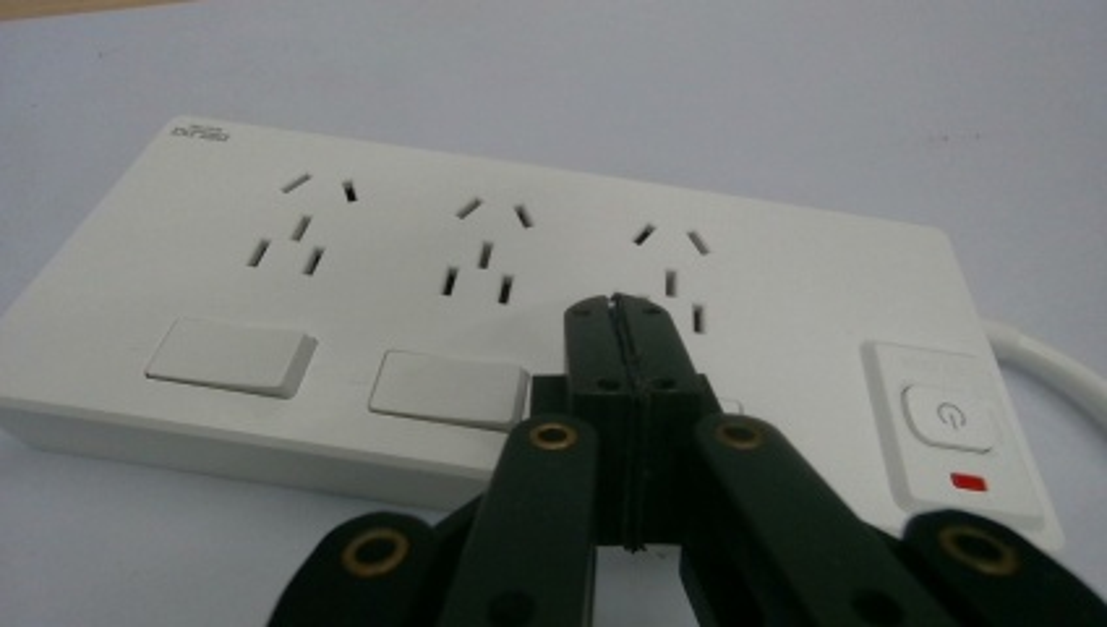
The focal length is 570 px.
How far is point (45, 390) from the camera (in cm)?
10.6
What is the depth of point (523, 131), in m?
0.200
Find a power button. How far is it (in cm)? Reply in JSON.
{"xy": [949, 419], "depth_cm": 11.7}
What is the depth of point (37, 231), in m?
0.158
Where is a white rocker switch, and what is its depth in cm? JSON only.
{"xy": [445, 387], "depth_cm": 11.2}
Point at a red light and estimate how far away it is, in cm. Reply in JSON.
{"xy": [969, 482], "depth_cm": 11.0}
